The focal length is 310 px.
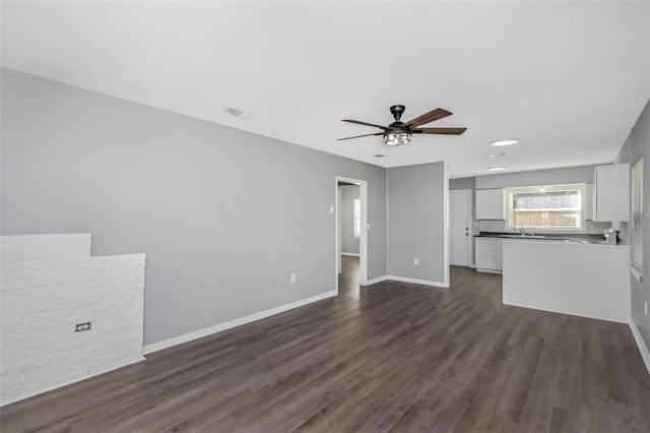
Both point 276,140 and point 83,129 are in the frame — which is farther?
point 276,140

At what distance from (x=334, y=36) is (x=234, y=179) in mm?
2467

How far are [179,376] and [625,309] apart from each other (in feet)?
18.1

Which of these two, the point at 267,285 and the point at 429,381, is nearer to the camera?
the point at 429,381

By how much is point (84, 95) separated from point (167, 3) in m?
1.75

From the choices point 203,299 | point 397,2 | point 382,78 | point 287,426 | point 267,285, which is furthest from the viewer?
point 267,285

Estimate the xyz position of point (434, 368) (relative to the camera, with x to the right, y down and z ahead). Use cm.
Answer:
(103, 143, 289)

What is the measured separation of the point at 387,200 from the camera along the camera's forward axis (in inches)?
274

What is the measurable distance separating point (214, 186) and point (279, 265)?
1.51 metres

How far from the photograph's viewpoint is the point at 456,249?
28.7 feet

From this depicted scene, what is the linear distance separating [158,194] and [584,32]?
3.75 meters

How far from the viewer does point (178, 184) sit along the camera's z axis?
11.3ft

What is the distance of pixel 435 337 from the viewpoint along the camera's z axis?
3617 mm

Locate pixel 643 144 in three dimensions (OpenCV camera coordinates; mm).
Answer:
(3458, -778, 3338)

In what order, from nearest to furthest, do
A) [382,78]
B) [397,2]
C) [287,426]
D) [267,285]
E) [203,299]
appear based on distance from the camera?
[397,2], [287,426], [382,78], [203,299], [267,285]

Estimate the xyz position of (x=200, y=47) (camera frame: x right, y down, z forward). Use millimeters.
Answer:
(-852, -1158, 2104)

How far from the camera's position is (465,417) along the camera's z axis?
2.18m

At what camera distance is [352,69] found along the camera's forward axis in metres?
2.37

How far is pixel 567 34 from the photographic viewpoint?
1906 millimetres

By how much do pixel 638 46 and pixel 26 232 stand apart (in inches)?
185

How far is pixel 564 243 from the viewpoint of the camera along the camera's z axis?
4562 millimetres

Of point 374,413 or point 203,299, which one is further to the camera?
point 203,299

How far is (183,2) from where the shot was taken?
5.46 ft
